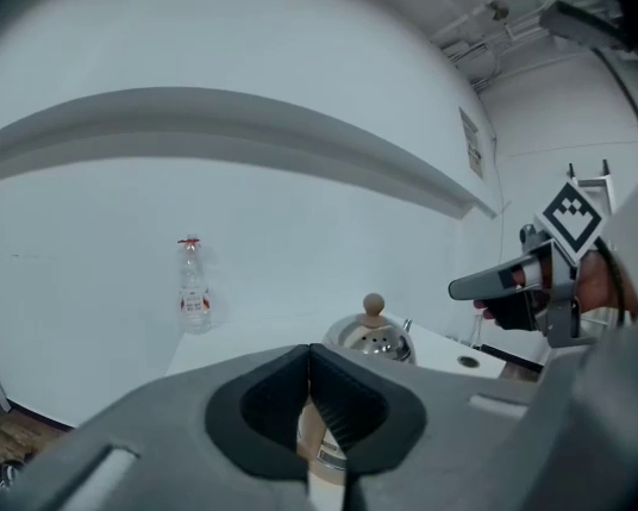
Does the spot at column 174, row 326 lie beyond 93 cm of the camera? Nope
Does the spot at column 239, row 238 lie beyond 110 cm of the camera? Nope
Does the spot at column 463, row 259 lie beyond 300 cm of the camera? Nope
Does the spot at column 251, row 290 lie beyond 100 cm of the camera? Nope
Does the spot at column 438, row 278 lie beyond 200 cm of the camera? Nope
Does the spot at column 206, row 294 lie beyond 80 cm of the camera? Nope
